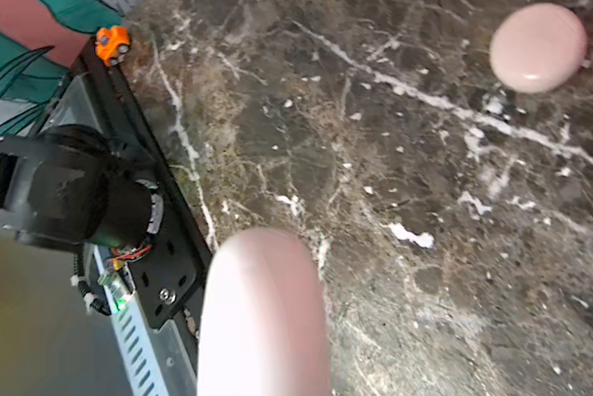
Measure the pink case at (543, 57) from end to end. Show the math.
Physical size ≈ 4.8 cm
Edge pixels: (517, 11), (559, 86)
Size in pixels = √((559 − 517)² + (86 − 11)²) = 86 px
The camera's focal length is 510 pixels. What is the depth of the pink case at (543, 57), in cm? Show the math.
Distance from the camera = focal length × physical size ÷ size in pixels = 510 × 4.8 ÷ 86 = 28.5 cm
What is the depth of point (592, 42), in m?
0.29
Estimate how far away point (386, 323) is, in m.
0.32
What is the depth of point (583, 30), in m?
0.28
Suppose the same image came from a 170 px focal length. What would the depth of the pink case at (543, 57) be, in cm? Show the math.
Distance from the camera = focal length × physical size ÷ size in pixels = 170 × 4.8 ÷ 86 = 9.5 cm
